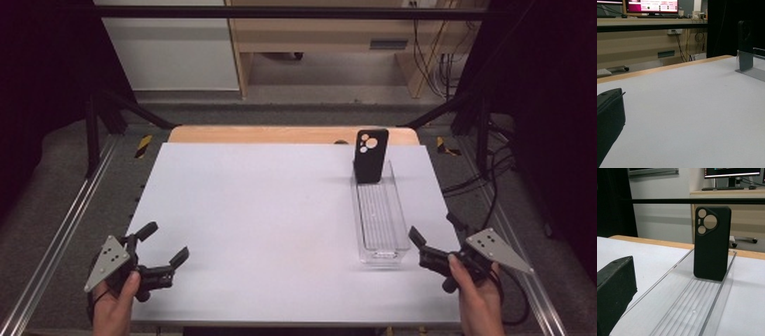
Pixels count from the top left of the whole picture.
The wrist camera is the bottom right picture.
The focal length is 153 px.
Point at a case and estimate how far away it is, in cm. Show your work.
Location: (711, 243)
Edge pixels: (711, 279), (713, 205)
Size in pixels = √((713 - 711)² + (279 - 205)²) = 74 px
Physical size ≈ 16.2 cm
Distance from the camera = focal length · physical size / size in pixels = 153 · 16.2 / 74 = 33.5 cm
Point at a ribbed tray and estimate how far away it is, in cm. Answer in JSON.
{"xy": [695, 304], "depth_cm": 28.5}
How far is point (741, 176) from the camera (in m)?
1.641
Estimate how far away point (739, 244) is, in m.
2.157
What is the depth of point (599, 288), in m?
0.062
